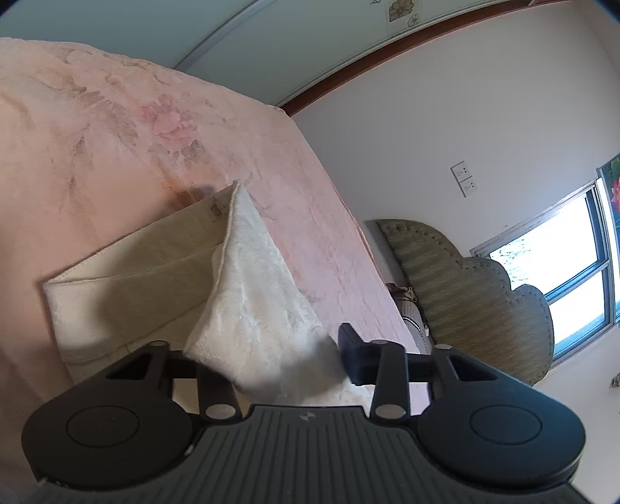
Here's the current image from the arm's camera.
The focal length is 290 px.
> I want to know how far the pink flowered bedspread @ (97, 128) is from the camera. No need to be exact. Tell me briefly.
Approximately 5 inches.
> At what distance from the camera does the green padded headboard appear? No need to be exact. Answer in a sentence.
The green padded headboard sits about 56 inches away.
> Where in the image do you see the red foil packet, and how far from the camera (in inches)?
I can't see the red foil packet here.
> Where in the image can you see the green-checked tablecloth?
I don't see the green-checked tablecloth anywhere in the frame.
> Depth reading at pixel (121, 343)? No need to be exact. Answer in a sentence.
I'd say 4 inches.
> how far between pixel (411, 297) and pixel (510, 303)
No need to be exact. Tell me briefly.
approx 25 inches
